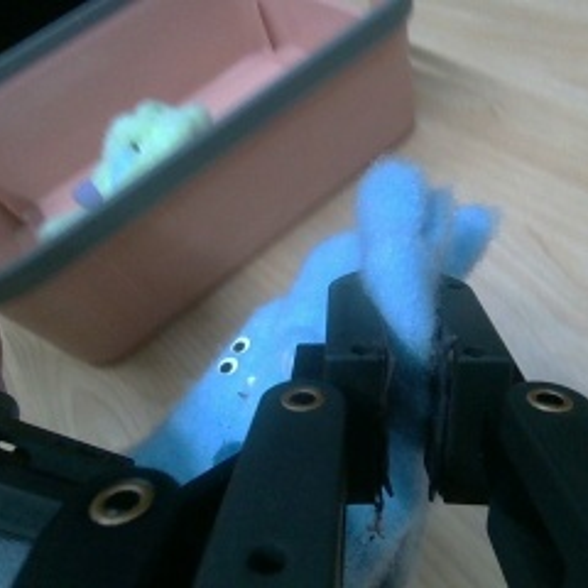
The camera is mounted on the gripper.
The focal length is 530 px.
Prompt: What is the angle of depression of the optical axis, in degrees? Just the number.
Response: 51

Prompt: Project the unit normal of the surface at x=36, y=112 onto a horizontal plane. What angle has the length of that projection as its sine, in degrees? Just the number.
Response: 85

